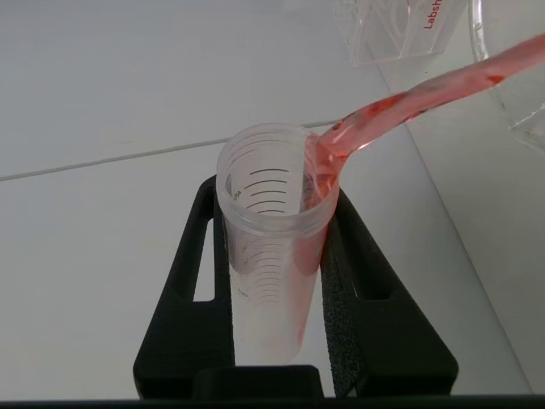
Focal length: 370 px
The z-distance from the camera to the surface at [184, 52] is 44.1 centimetres.
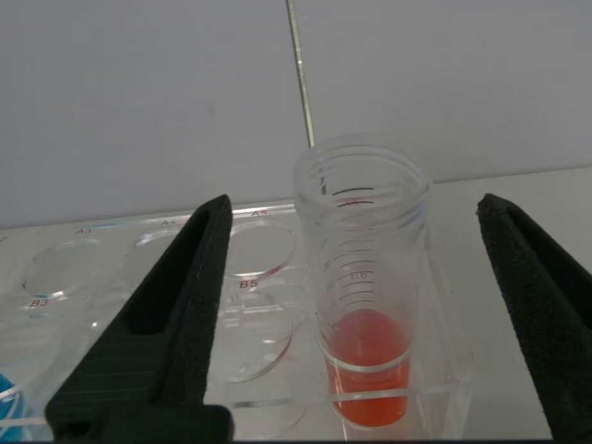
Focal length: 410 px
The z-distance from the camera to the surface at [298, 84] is 24.2 centimetres.
